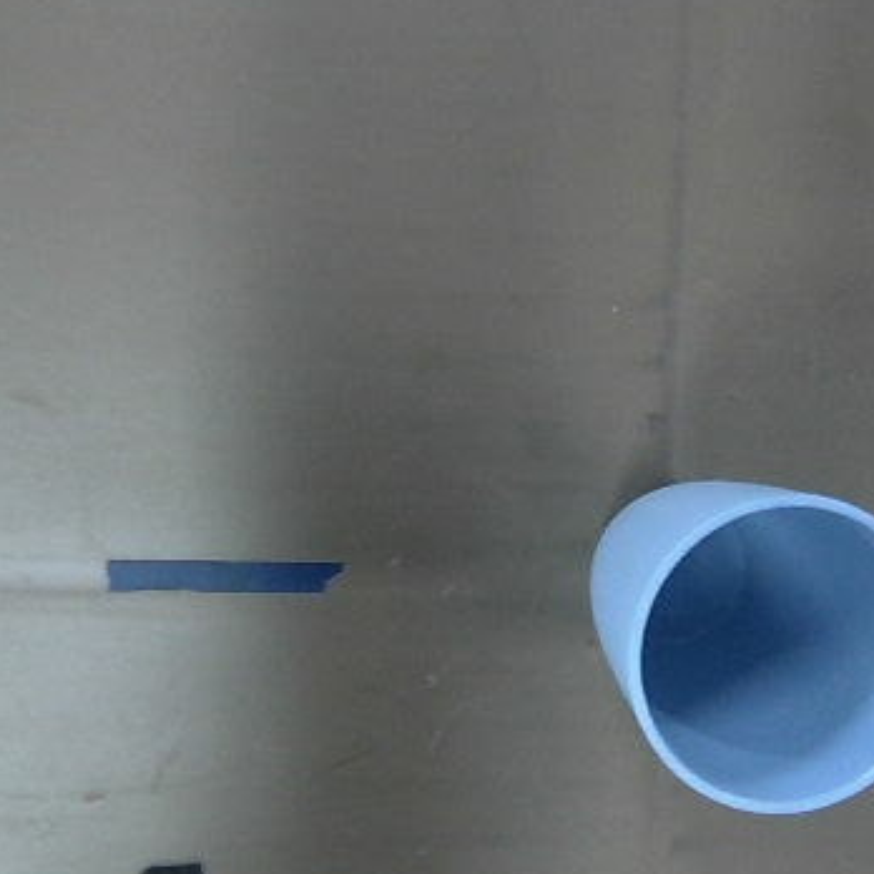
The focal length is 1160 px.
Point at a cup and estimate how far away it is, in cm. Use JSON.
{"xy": [764, 614], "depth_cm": 36.8}
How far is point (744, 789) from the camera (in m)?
0.288
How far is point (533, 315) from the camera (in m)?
0.367
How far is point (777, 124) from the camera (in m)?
0.366
